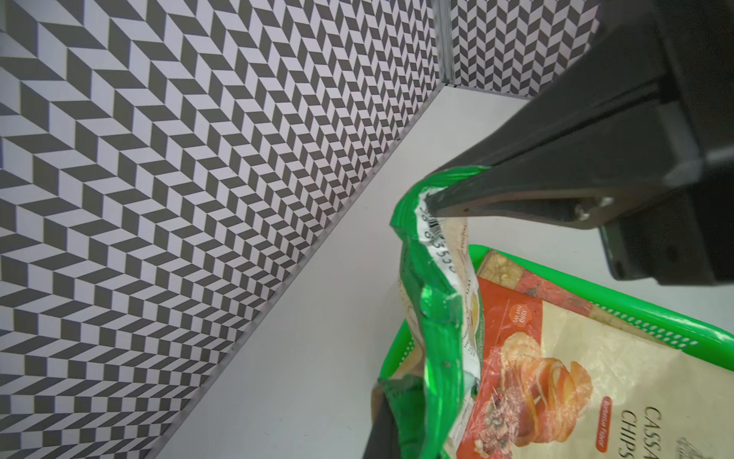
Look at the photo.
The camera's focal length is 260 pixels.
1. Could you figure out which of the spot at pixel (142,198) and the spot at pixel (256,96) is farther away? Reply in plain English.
In this photo, of the spot at pixel (142,198) and the spot at pixel (256,96), the more distant one is the spot at pixel (256,96).
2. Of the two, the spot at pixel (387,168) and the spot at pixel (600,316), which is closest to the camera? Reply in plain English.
Measured from the camera, the closer of the spot at pixel (387,168) and the spot at pixel (600,316) is the spot at pixel (600,316).
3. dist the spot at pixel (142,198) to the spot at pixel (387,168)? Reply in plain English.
A straight line from the spot at pixel (142,198) to the spot at pixel (387,168) would be 0.477 metres long.
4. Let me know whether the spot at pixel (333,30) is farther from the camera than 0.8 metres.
No.
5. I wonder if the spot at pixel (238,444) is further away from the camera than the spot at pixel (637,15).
Yes.
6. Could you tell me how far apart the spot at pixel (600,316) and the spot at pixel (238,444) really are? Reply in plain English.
As the crow flies, the spot at pixel (600,316) to the spot at pixel (238,444) is 0.588 metres.
